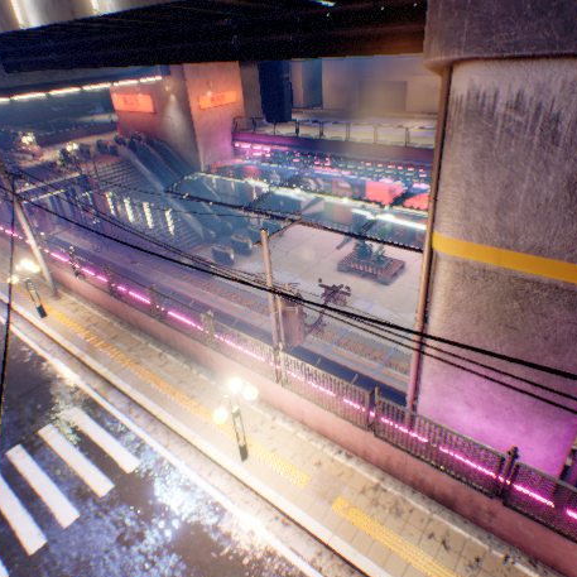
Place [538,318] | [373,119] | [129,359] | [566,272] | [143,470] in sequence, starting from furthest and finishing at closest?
[373,119], [129,359], [143,470], [538,318], [566,272]

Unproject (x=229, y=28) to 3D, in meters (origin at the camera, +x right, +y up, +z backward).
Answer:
(-1.93, 8.51, -13.10)

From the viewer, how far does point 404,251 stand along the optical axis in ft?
100

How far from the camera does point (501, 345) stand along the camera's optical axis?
7.64 meters

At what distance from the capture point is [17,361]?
44.7ft

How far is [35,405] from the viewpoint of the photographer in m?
11.8

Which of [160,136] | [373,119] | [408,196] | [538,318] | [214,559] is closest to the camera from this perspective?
[538,318]

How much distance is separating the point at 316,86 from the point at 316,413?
57.2 meters

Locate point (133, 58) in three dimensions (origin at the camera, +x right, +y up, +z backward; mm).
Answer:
(-6449, 9562, -16713)

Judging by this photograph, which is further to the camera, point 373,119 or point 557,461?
point 373,119

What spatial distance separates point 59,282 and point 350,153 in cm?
2315

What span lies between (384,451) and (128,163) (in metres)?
35.1

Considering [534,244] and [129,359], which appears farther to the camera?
[129,359]

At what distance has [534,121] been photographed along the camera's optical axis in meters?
5.66

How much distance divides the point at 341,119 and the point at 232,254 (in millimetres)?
27508

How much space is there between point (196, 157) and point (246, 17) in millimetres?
26025

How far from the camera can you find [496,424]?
855cm

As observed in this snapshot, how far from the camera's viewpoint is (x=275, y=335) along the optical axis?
12925mm

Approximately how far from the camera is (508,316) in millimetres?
7292

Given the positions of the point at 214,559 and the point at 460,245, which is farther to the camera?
the point at 214,559

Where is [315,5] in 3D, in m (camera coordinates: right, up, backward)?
(0.74, 7.81, -11.03)

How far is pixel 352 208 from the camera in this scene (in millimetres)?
33986

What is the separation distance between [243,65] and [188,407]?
38591 mm
